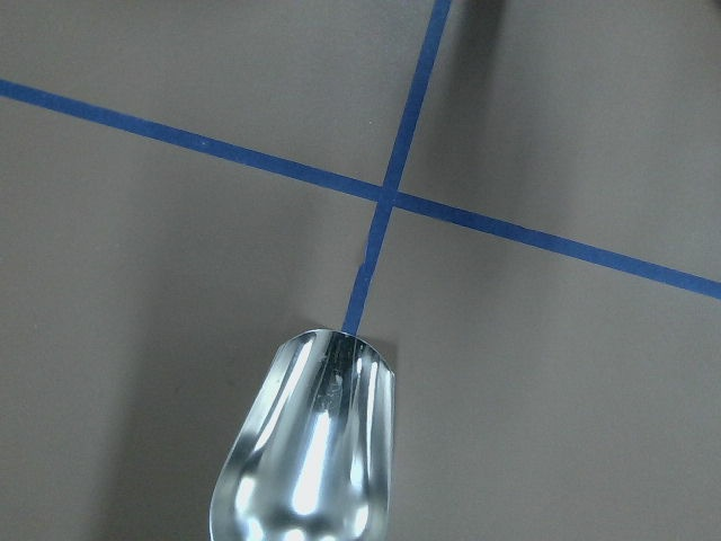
Q: How much distance separates the camera from pixel (641, 185) in meters?
A: 0.325 metres
Q: Looking at this photo, what's the depth of pixel (177, 391) in meters?
A: 0.321 metres
Q: How far from the camera would you say pixel (653, 316) is in meters?
A: 0.326 metres
Q: What's the depth of pixel (69, 141) in this frame in meters?
A: 0.319 metres
Q: How far back from the lens is pixel (267, 183) in meters?
A: 0.321 metres
